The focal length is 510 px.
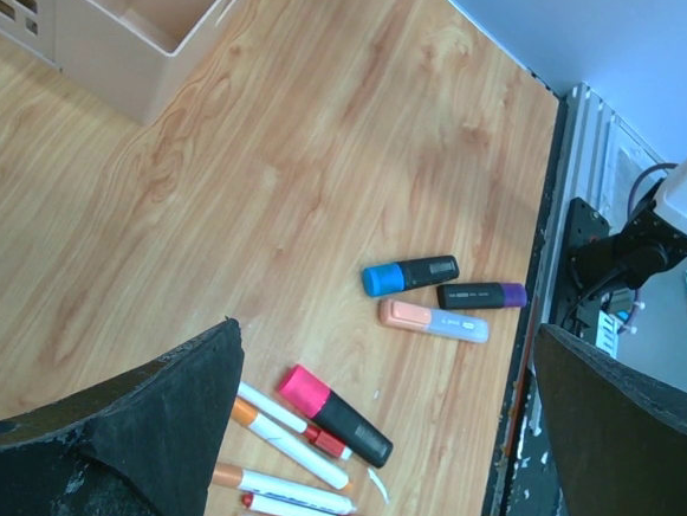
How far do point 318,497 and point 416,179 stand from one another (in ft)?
1.009

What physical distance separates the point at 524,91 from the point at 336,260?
38.7 cm

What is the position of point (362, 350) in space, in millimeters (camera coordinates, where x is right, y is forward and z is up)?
(17, 430, -78)

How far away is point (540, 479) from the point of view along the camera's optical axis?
0.481 metres

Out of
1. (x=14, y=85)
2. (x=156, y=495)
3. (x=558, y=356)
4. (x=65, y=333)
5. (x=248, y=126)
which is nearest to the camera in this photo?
(x=156, y=495)

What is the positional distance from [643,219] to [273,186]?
14.23 inches

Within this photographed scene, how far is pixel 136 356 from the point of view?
1.147 ft

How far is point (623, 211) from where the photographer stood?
2.261 feet

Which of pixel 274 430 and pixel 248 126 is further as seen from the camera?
pixel 248 126

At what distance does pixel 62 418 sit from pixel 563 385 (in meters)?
0.104

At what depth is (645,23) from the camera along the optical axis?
2.079 ft

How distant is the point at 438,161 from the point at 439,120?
0.175 ft

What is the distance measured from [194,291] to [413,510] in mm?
248

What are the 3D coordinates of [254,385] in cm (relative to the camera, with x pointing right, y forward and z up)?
(-6.4, 38.0, -9.3)

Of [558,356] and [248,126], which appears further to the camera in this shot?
[248,126]

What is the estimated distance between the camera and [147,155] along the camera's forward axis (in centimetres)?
39.3

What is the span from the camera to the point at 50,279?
340 millimetres

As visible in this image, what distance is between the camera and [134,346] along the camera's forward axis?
0.351 m

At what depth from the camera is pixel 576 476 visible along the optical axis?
10.9cm

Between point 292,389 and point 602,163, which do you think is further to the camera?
point 602,163

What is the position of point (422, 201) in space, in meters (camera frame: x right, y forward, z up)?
(0.080, 0.511, 0.056)

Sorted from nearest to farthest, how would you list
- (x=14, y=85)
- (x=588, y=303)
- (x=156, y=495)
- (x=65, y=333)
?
(x=156, y=495), (x=65, y=333), (x=14, y=85), (x=588, y=303)

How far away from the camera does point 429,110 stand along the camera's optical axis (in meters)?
0.554
